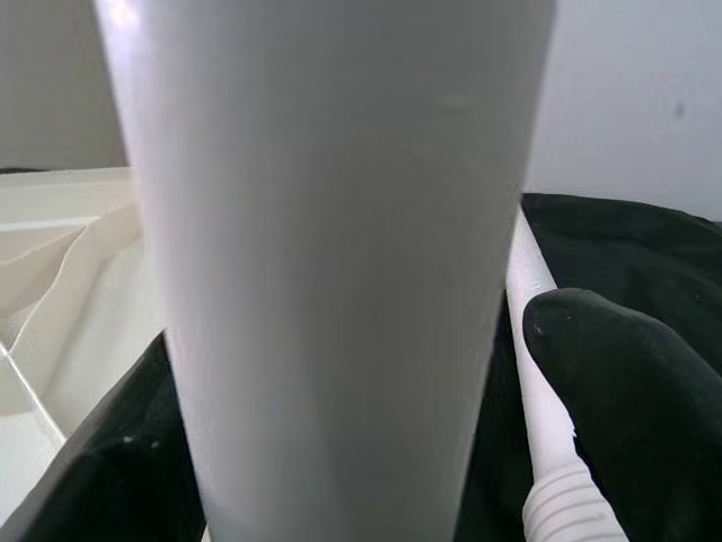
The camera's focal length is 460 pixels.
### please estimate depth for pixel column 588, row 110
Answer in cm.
43 cm

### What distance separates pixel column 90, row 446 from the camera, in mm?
58 mm

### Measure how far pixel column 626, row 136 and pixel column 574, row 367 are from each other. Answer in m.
0.43 m

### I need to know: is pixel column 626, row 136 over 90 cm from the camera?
no

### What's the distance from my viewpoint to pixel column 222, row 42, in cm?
4 cm

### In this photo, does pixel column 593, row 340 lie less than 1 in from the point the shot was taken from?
no

